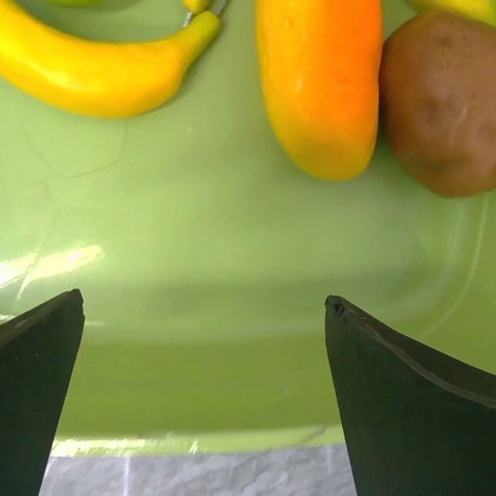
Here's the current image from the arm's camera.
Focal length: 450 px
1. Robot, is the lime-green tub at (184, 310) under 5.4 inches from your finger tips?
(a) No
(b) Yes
b
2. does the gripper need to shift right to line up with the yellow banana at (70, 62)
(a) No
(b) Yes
a
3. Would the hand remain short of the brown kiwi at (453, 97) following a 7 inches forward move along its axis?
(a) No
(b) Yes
a
